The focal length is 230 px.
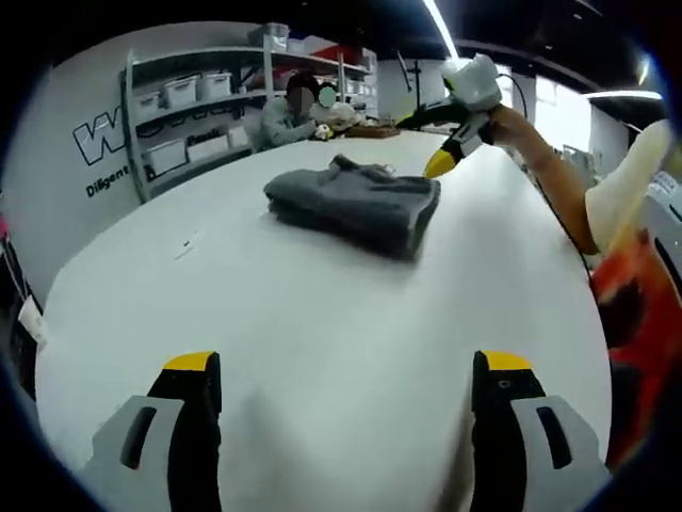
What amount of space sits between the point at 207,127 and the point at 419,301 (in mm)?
2913

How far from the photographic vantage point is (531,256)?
23.9 cm

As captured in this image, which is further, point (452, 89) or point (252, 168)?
point (252, 168)

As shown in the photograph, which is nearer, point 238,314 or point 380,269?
point 238,314

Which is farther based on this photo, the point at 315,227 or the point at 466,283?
the point at 315,227

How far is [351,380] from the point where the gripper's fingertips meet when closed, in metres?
0.04

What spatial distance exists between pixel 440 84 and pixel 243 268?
607.1 centimetres

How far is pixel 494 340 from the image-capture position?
153 millimetres

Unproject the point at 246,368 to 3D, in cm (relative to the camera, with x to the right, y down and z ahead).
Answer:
(-7.7, 8.8, 14.9)

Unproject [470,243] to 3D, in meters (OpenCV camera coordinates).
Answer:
(0.169, -0.017, 0.272)

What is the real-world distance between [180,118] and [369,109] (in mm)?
3620

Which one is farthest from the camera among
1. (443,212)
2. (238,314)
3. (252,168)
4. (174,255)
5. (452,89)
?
(252,168)

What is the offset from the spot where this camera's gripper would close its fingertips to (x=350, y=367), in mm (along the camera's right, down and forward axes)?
(6, 31, 27)

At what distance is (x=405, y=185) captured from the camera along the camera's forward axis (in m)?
0.37

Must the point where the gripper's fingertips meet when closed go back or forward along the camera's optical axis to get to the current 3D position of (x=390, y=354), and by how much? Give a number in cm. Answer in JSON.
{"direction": "forward", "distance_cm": 3.3}

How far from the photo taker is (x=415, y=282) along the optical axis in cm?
22.0

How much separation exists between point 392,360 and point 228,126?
9.361 feet

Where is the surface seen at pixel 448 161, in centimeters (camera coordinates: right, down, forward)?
(13.0, -11.9, 24.7)

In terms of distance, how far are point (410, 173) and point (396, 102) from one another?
5381 millimetres

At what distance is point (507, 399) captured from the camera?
0.182 feet

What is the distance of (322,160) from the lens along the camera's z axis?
2.255 feet

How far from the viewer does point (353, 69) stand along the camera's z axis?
10.174ft

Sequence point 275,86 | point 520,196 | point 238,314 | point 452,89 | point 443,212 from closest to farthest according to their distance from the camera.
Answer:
point 238,314 < point 452,89 < point 443,212 < point 520,196 < point 275,86

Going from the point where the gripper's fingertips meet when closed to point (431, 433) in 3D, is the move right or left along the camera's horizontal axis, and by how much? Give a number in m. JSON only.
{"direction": "right", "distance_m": 0.057}

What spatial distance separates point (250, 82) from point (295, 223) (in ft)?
10.24

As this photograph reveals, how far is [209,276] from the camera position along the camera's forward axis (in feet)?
0.79

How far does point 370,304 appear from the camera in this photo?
0.658 ft
